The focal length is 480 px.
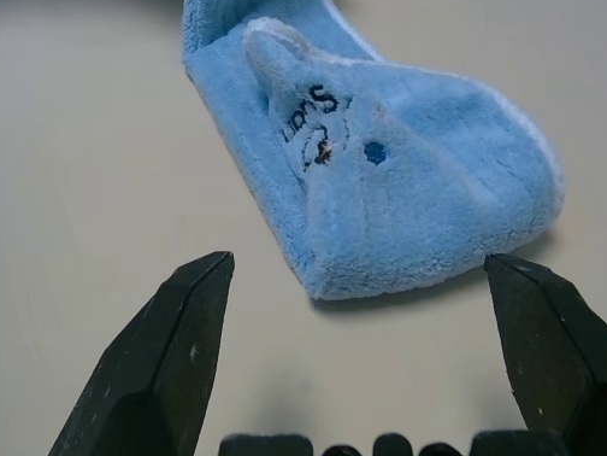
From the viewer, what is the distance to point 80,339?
0.541ft

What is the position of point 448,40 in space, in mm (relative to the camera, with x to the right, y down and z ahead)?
(101, -131, 332)

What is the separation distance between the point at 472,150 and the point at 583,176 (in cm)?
7.4

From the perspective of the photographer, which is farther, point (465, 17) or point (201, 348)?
point (465, 17)

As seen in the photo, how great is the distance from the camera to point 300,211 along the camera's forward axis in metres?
0.203

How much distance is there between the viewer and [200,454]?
14.5 centimetres

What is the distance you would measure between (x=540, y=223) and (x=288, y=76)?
0.129 metres

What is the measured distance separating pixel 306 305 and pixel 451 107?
12.2cm

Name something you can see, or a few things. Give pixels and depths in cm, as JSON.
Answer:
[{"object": "light blue towel", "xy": [412, 197], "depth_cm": 19.6}]

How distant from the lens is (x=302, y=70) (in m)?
0.217

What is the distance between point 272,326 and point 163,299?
85 millimetres

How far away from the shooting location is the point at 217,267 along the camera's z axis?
112 millimetres

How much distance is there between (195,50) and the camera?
0.933 ft

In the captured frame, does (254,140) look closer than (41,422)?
No

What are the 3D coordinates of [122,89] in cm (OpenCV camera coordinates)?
(-9.9, -7.6, 26.1)

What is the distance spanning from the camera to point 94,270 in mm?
184

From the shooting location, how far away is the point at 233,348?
168 mm
